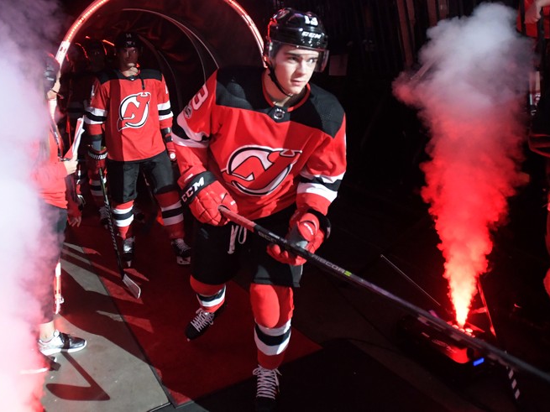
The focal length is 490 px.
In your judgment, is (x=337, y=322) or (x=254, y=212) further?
(x=337, y=322)

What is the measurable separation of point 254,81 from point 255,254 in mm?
970

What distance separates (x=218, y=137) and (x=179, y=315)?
1651 millimetres

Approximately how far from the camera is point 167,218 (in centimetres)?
468

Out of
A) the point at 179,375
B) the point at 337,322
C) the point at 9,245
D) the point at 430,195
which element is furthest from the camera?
the point at 430,195

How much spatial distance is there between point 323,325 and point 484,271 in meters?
1.43

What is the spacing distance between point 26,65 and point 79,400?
6.26ft

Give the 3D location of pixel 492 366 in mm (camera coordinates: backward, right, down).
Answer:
(-3220, 1397, 1033)

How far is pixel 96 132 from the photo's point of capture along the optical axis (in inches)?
177

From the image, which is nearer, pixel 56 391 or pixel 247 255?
pixel 56 391

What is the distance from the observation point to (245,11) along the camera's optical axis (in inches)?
180

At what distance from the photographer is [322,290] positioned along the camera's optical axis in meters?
4.24

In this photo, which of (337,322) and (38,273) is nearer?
(38,273)

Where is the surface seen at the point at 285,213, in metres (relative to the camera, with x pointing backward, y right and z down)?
(-2.98, 0.06, 0.05)

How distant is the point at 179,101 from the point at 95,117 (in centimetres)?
245

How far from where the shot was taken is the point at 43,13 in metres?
3.11

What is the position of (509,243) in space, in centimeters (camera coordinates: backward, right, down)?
(-416, 194, 31)

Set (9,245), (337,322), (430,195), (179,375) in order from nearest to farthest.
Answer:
(9,245) < (179,375) < (337,322) < (430,195)

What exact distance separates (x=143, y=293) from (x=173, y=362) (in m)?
1.04

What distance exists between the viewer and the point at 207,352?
131 inches

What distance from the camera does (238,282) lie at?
4.36 m

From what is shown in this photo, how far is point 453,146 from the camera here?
3.87 meters

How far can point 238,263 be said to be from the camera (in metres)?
3.19
